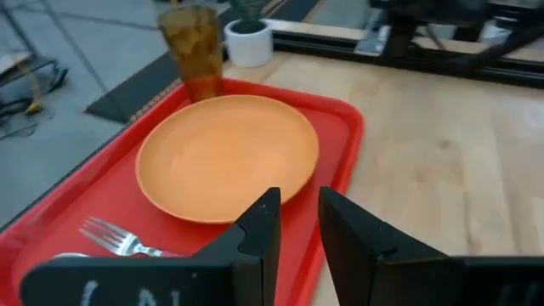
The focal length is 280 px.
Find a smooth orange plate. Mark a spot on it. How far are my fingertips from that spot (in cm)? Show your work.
Where the fingertips would meet: pixel (299, 203), depth: about 11.0 cm
Smooth orange plate: pixel (233, 147), depth: about 43.2 cm
Ahead = object depth - fingertip depth = 43.2 - 11.0 = 32.2 cm
Right of the fingertips: about -7.4 cm
Down from the fingertips: about -3.2 cm
Distance = sqrt(ahead^2 + right^2 + down^2) = sqrt(32.2^2 + (-7.4)^2 + (-3.2)^2) = 33.2 cm
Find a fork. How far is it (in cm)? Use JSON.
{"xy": [116, 239], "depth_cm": 32.4}
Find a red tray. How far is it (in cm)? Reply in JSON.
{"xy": [99, 192], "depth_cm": 38.5}
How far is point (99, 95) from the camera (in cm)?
215.8
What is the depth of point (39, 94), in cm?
221.1
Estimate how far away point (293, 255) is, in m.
0.309
